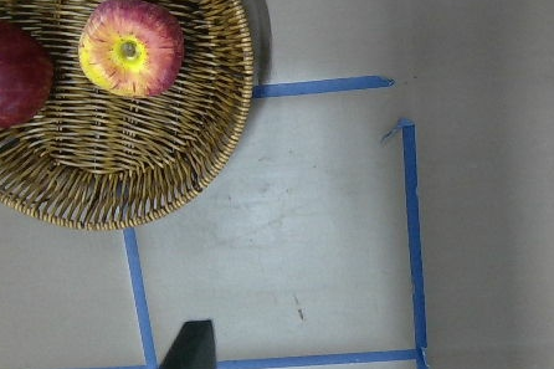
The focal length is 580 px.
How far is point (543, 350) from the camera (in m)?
0.515
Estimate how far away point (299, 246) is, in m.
0.495
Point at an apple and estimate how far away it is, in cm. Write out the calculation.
Location: (133, 39)
Endpoints: (119, 95), (144, 1)
Size in pixels = sqrt((144 - 119)^2 + (95 - 1)^2) = 97 px
True size ≈ 6.6 cm
Depth = focal length * true size / size in pixels = 580 * 6.6 / 97 = 39.5 cm
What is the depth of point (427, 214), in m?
0.484
